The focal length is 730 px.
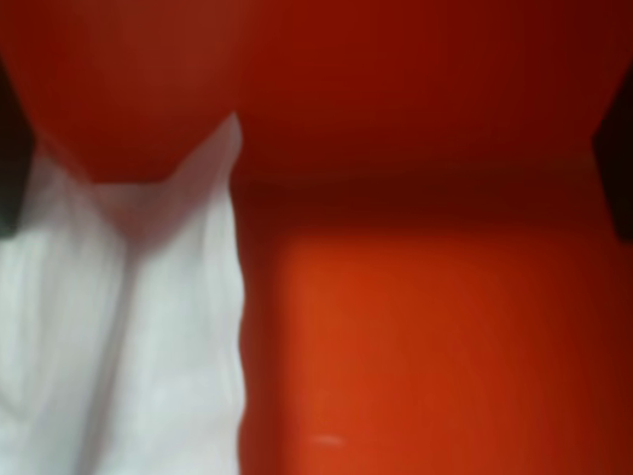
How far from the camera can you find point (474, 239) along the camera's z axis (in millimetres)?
117

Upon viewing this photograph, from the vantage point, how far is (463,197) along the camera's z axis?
0.12 m

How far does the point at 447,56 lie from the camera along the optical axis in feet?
0.36

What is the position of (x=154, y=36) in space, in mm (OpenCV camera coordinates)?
(-23, -29, 105)

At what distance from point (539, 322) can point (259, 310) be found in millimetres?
41

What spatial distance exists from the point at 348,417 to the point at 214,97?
0.05 m

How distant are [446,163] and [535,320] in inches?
1.27

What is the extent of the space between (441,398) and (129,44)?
0.07 metres

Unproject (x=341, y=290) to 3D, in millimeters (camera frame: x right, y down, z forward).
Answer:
(4, 8, 113)

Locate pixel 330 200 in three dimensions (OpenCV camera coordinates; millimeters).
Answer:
(2, -6, 124)

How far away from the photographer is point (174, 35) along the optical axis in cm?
10.5

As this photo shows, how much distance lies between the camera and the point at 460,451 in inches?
3.81

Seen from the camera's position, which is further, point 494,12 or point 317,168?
point 317,168

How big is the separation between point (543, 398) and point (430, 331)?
1.7 centimetres

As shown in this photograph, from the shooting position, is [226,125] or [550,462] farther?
[226,125]

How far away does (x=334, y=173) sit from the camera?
127 millimetres

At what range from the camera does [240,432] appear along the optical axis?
100 millimetres

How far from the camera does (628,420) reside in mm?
98

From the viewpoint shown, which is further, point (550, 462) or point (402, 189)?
point (402, 189)

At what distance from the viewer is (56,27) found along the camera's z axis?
0.339 feet

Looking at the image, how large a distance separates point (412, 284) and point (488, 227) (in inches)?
0.64
